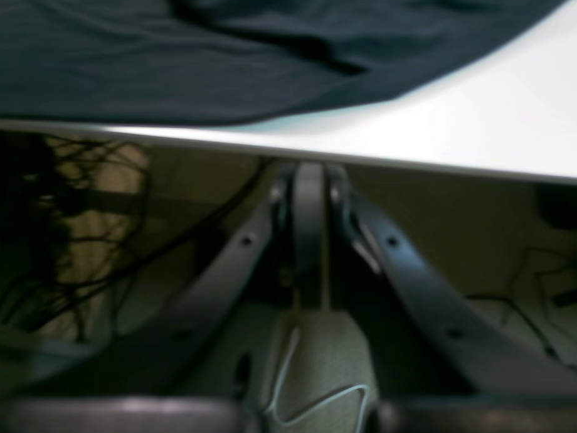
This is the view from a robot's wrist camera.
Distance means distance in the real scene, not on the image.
Q: distance between the spot at column 293, row 126 and the spot at column 355, row 98? -> 4.4 centimetres
Do you think the spot at column 293, row 126 or the spot at column 489, row 14 is closer to the camera? -> The spot at column 293, row 126
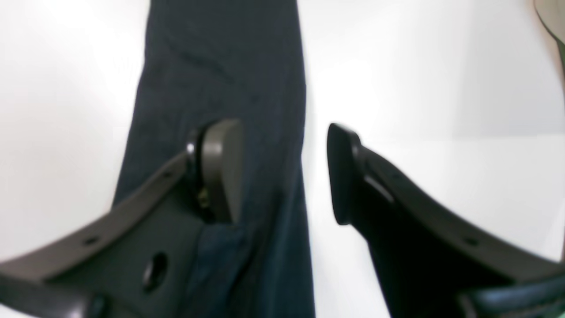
Q: distance between the spot at column 196, row 171 and the spot at column 520, row 15? -> 35.6 centimetres
Do you think the spot at column 520, row 15 or the spot at column 196, row 171 is closer to the camera? -> The spot at column 196, row 171
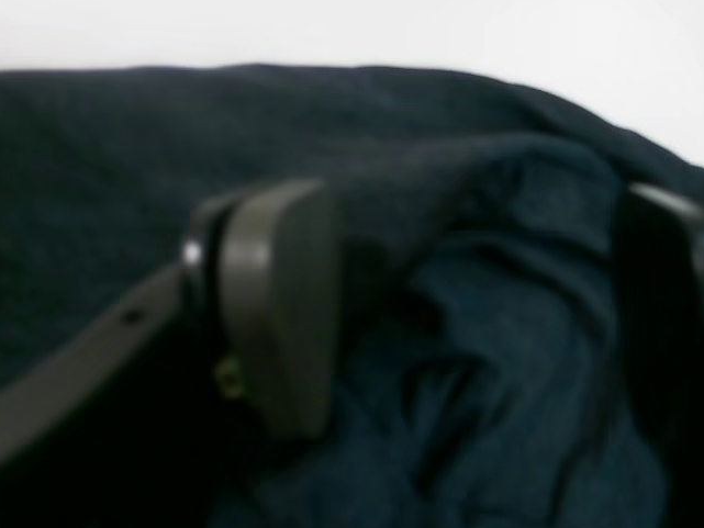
Q: distance between the spot at column 559, row 99 and the spot at column 320, row 82? -> 5.2 centimetres
Do you think the spot at column 585, row 289 or the spot at column 547, row 87 is closer to the camera? -> The spot at column 585, row 289
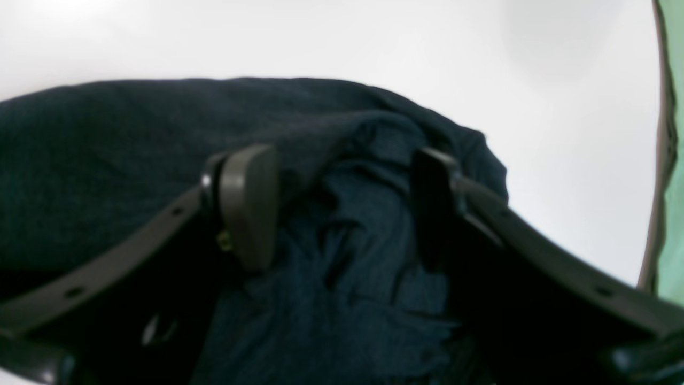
Q: distance between the spot at column 677, row 168 and the spot at column 644, row 158? -> 3.2 centimetres
Do you think the spot at column 644, row 158 or the spot at column 420, row 325 is closer to the camera? -> The spot at column 420, row 325
